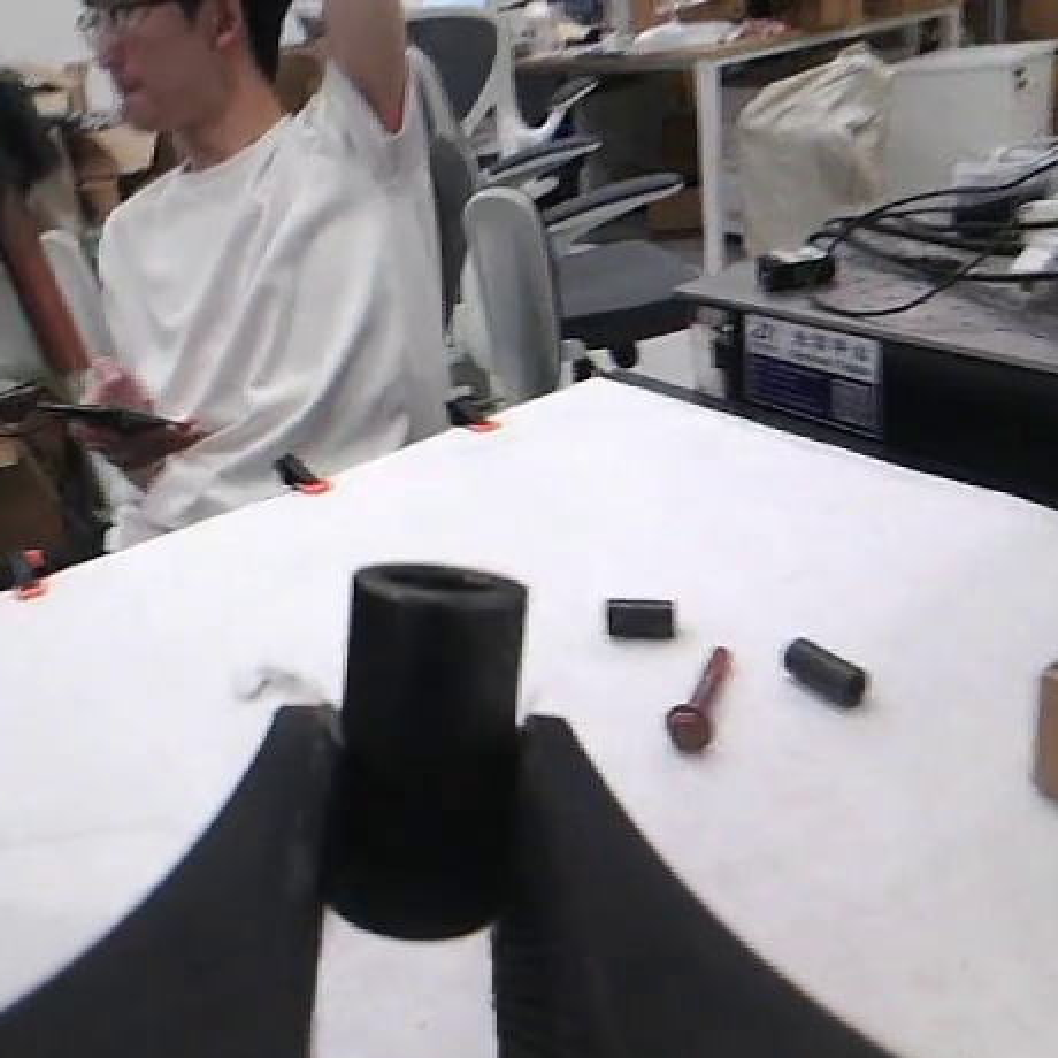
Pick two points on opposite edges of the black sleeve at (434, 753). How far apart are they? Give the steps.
Actual size ≈ 1.7 cm
Edge pixels: (344, 746), (518, 760)
Size in pixels = √((518 − 344)² + (760 − 746)²) = 175 px
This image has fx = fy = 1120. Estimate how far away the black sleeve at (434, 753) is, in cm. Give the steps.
Depth = focal length × actual size / size in pixels = 1120 × 1.7 / 175 = 10.9 cm
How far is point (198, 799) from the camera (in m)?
0.476
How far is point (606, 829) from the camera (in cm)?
9.2
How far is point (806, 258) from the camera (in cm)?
81.7
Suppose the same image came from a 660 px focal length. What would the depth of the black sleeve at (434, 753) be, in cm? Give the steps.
Depth = focal length × actual size / size in pixels = 660 × 1.7 / 175 = 6.4 cm
